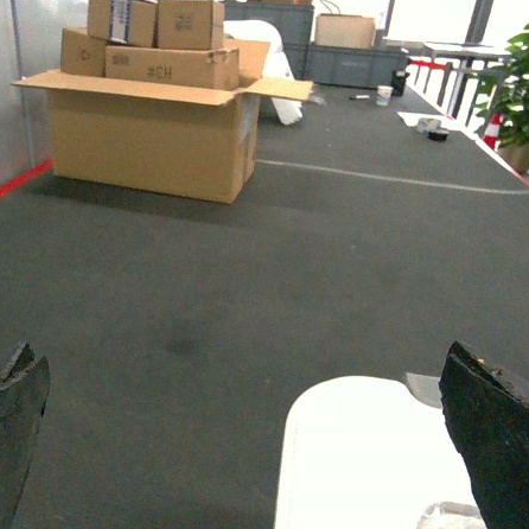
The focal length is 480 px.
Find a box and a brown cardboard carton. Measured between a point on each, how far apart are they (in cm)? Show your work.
Box: pixel (121, 18), depth ~ 103.4 cm
Brown cardboard carton: pixel (205, 69), depth ~ 99.9 cm
Gap across the image ~ 22.1 cm
Depth gap = 103.4 - 99.9 = 3.5 cm
Straight-line distance = sqrt(gap across the image**2 + depth gap**2) = sqrt(22.1**2 + 3.5**2) = 22.4 cm
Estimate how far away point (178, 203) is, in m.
1.091
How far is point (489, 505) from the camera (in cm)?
8.6
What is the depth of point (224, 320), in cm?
69.9
